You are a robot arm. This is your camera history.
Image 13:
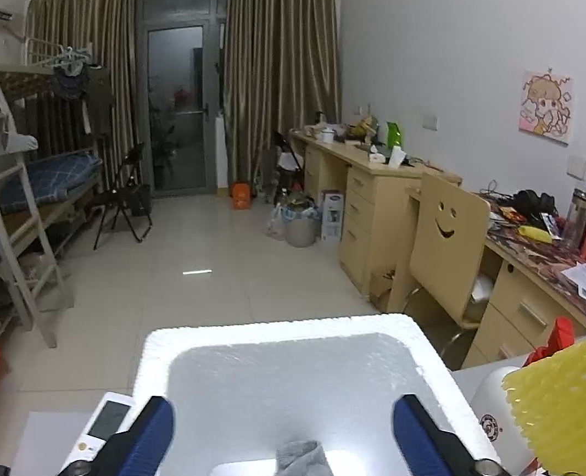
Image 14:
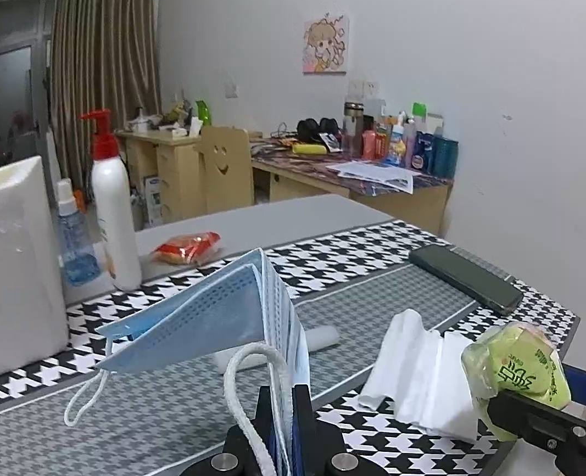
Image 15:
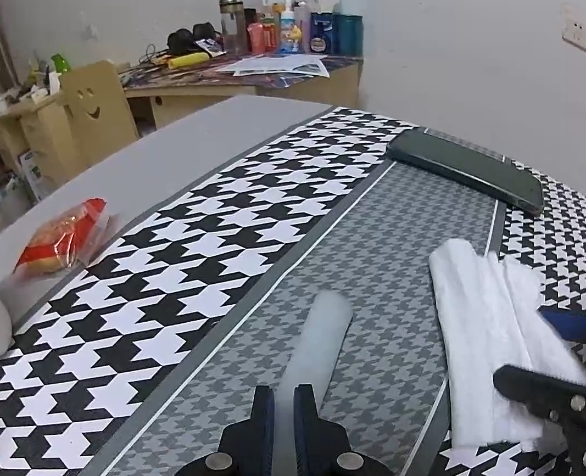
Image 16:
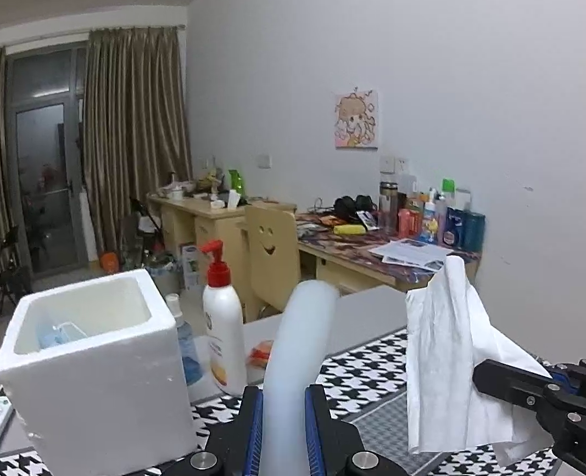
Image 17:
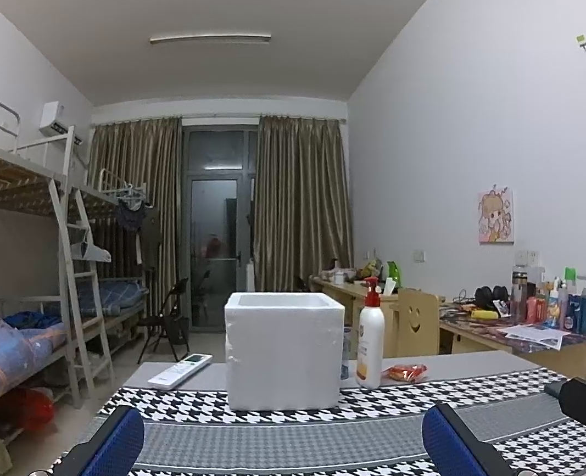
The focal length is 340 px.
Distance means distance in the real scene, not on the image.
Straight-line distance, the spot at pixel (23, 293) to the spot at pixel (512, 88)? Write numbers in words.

three thousand nine hundred eighty millimetres

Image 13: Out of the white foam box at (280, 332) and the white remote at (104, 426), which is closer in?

the white foam box

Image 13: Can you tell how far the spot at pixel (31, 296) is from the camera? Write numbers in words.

one thousand two hundred thirty-two millimetres

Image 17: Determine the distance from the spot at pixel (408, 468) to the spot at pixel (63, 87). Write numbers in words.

four thousand three hundred sixty-three millimetres

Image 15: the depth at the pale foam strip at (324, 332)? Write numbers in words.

one hundred fifty-nine millimetres

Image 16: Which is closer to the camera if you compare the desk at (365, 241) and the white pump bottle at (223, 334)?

the white pump bottle

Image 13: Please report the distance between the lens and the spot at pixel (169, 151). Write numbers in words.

three thousand four hundred sixty millimetres

